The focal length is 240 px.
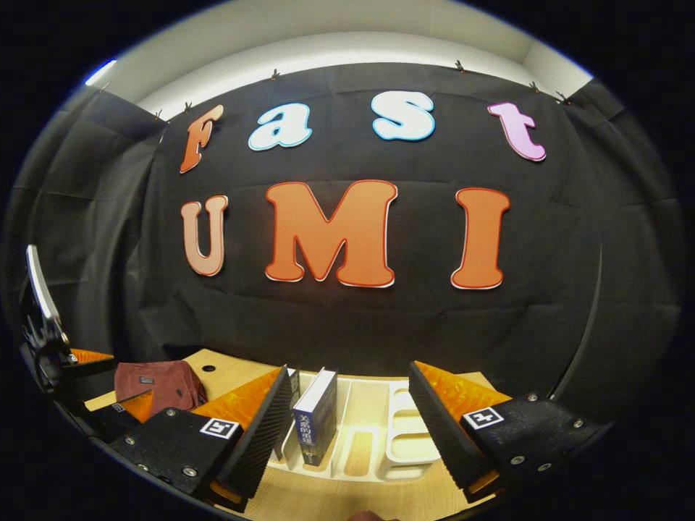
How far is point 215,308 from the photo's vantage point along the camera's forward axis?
71.4 centimetres

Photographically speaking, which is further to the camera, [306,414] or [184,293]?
[184,293]

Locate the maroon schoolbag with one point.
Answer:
(157, 385)

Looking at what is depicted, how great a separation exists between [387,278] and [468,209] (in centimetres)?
28.5

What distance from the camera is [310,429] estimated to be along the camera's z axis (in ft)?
0.818

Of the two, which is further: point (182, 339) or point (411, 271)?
point (182, 339)

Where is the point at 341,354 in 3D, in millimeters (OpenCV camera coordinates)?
(-17, 329, 667)

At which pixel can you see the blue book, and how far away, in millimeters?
[316,415], 263 millimeters

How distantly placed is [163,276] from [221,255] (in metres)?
0.395

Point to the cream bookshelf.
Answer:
(406, 449)

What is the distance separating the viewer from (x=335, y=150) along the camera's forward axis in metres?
0.574

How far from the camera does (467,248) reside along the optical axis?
0.523 metres

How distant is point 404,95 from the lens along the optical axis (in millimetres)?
533

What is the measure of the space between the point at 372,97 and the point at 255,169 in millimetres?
452

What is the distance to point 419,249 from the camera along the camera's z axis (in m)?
0.549

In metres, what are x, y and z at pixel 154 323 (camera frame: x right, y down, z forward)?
(-0.738, 0.268, 0.629)

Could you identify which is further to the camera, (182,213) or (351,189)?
(182,213)

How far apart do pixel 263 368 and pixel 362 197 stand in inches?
28.16

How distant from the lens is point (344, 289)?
609 millimetres

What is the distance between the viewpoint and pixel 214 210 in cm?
65.1
